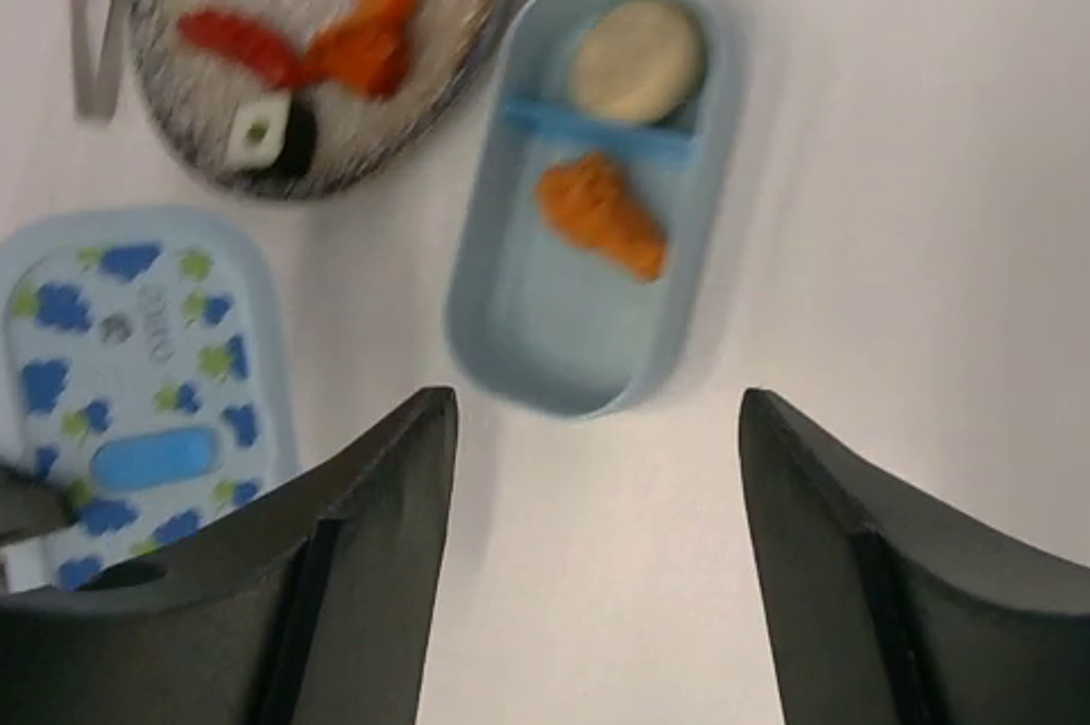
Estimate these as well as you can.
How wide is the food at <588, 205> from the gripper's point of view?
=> 32mm.
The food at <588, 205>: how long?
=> 63mm.
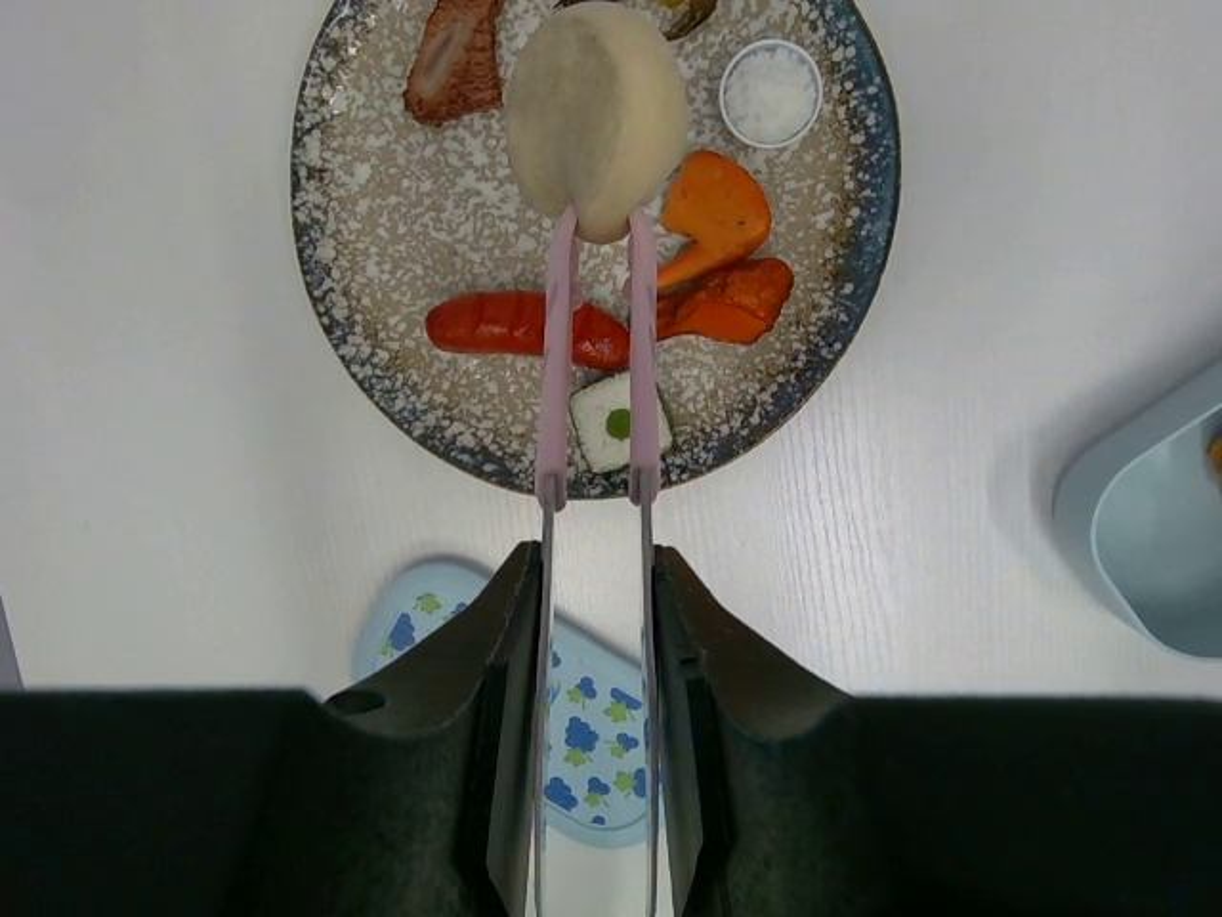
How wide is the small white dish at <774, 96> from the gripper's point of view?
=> 41mm.
